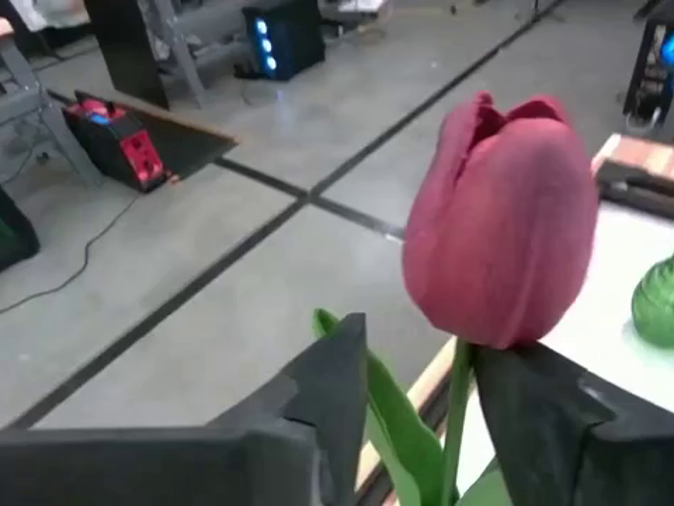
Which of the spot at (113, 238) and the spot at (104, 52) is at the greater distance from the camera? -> It's the spot at (104, 52).
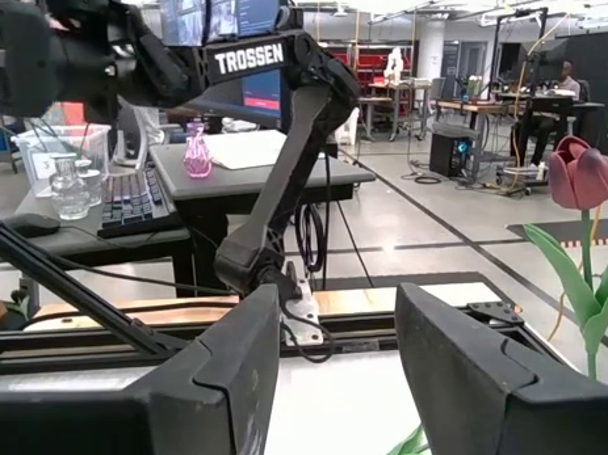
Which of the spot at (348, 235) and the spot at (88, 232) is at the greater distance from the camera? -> It's the spot at (348, 235).
